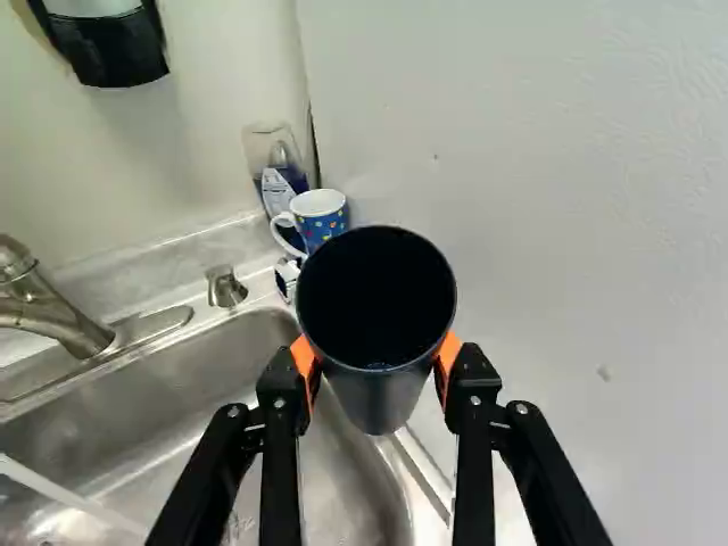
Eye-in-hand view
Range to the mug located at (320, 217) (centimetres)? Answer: The mug located at (320, 217) sits about 40.6 cm away.
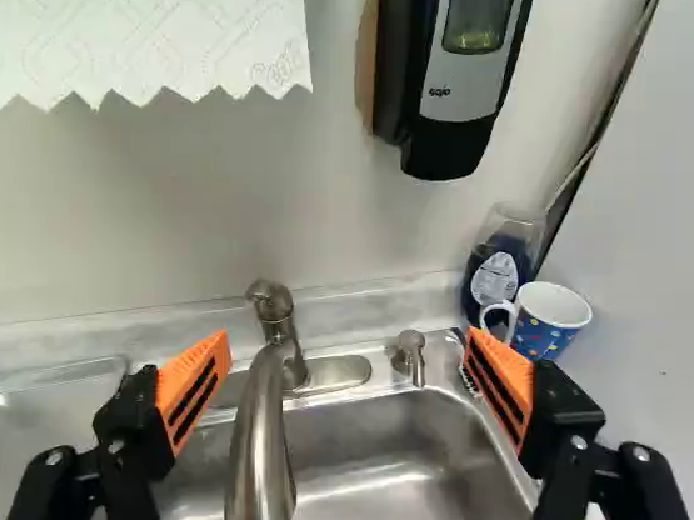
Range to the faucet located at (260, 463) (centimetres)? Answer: The faucet located at (260, 463) sits about 20.6 cm away.
